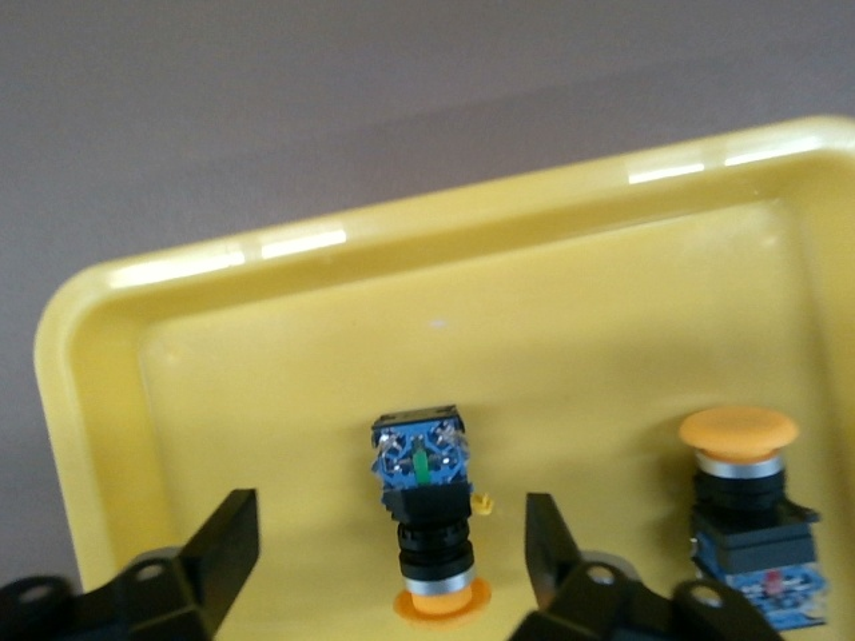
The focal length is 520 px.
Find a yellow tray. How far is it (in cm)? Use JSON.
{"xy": [201, 401], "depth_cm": 22.5}
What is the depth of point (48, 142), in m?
0.226
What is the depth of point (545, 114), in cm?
21.7
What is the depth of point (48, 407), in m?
0.197
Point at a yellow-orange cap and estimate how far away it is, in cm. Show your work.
Location: (442, 605)
Opposite edges: (398, 614), (489, 599)
Size in pixels = √((489 - 398)² + (614 - 599)²) = 92 px
True size ≈ 3.5 cm
Depth = focal length · true size / size in pixels = 520 · 3.5 / 92 = 19.8 cm
